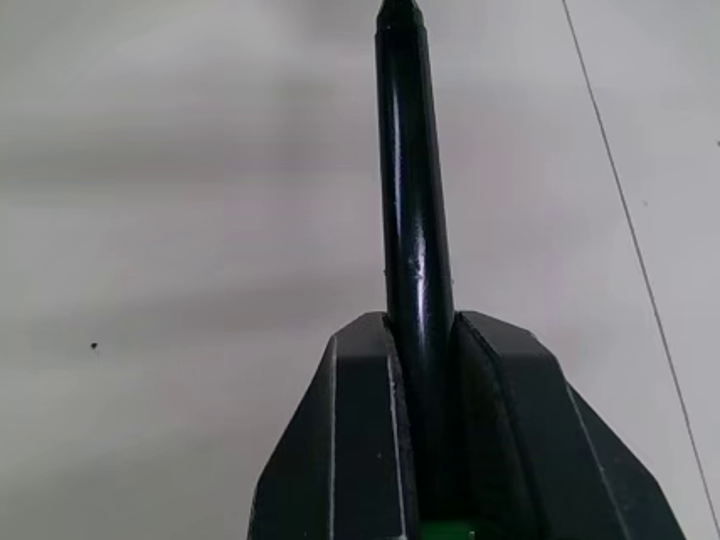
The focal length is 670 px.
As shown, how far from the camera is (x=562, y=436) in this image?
6.6cm

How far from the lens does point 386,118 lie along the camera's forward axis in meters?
0.107

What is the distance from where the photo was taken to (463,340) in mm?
87

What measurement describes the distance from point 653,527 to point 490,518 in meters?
0.016

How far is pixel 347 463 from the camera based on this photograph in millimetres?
63

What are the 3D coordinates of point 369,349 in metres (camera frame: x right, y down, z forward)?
(0.001, 0.009, 0.080)

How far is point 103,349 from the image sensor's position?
0.178 meters

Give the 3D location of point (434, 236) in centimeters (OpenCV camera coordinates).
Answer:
(1.1, -0.5, 9.8)

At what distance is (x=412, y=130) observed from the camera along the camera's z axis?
0.104 m

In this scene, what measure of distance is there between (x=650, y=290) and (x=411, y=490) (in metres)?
0.288

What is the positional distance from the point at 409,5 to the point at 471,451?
0.246 feet

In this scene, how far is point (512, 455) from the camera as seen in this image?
0.213 feet

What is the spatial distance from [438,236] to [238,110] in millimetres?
138

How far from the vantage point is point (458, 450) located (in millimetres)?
83

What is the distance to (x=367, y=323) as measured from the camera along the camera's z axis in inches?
3.63

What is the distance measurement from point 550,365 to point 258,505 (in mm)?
36

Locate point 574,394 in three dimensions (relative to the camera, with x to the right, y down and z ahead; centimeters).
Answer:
(2.3, 1.3, 7.2)
